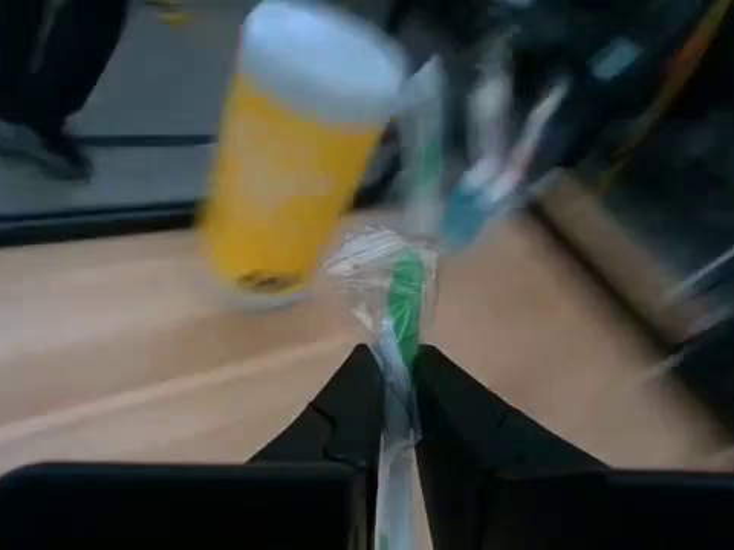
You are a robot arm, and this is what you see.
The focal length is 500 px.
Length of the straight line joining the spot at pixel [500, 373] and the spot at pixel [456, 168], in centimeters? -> about 23.0 centimeters
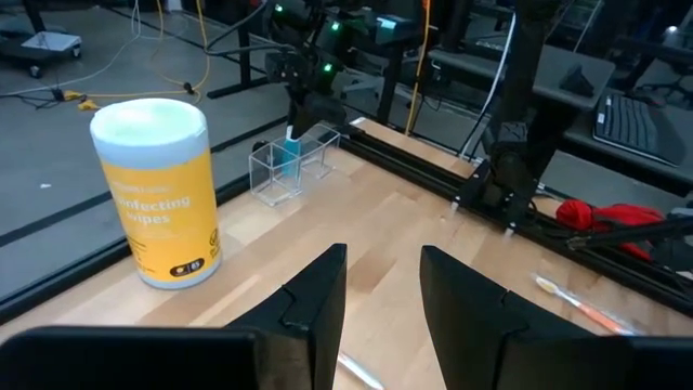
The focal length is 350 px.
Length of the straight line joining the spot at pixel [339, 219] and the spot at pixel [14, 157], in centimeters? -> about 223.0 centimeters
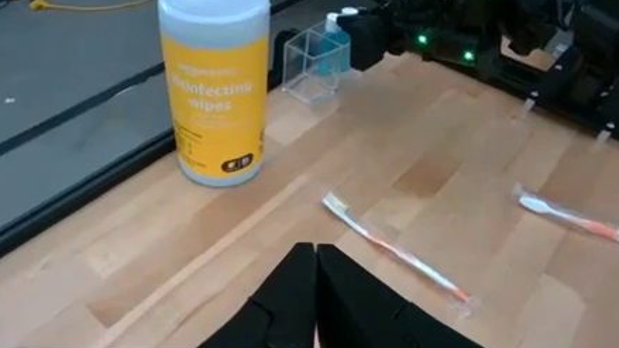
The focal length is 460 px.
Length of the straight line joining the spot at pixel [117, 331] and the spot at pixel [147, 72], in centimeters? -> about 196.6 centimeters
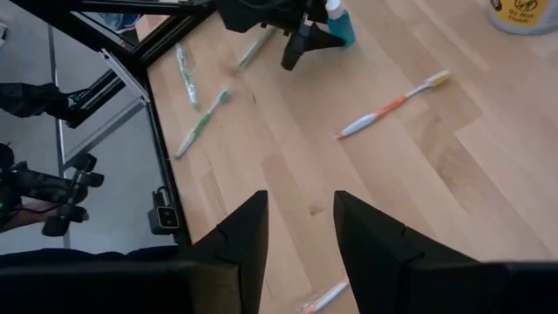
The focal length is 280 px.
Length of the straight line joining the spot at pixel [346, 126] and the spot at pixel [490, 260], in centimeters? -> about 25.8 centimeters
